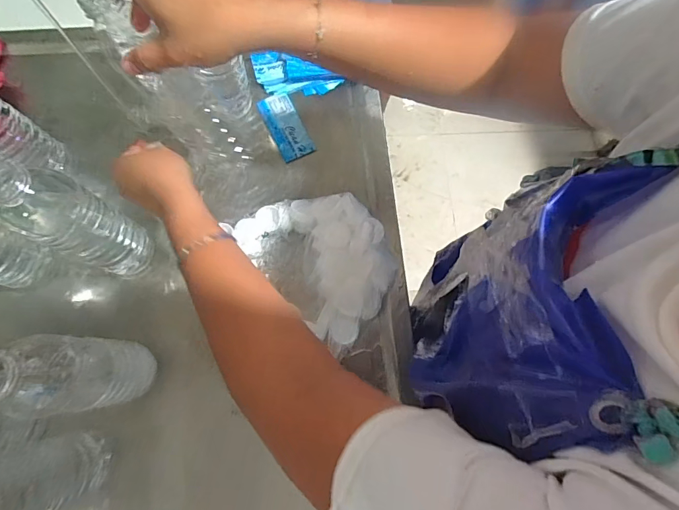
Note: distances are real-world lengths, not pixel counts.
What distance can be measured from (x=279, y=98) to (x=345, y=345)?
0.34 m

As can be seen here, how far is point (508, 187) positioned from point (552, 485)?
142.6cm

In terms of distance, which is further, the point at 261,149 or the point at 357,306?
the point at 261,149

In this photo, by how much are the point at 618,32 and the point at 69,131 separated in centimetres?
60.3

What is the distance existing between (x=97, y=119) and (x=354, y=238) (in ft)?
1.23

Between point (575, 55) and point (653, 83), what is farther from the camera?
point (575, 55)

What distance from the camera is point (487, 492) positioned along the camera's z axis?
171 mm

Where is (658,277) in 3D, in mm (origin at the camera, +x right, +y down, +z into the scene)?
(142, 10, 178)

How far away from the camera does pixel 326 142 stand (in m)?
0.54

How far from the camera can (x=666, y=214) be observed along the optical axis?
8.22 inches

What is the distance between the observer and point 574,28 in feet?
0.90

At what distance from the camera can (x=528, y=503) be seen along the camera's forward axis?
0.16 metres

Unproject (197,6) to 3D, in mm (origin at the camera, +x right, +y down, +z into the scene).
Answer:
(-98, -171, 267)

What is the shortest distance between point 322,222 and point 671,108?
0.32m

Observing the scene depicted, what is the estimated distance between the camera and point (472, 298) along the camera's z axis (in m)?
0.29

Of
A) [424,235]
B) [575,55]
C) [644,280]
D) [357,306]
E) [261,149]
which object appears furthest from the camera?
[424,235]

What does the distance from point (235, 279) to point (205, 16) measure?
198 mm

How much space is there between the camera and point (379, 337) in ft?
1.53

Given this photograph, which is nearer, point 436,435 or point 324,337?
point 436,435

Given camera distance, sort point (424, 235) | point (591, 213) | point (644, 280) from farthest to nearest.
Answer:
point (424, 235), point (591, 213), point (644, 280)

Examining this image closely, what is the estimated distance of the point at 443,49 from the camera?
318mm

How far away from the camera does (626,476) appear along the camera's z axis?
0.482ft

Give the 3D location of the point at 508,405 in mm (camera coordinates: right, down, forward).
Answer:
(90, 80, 218)
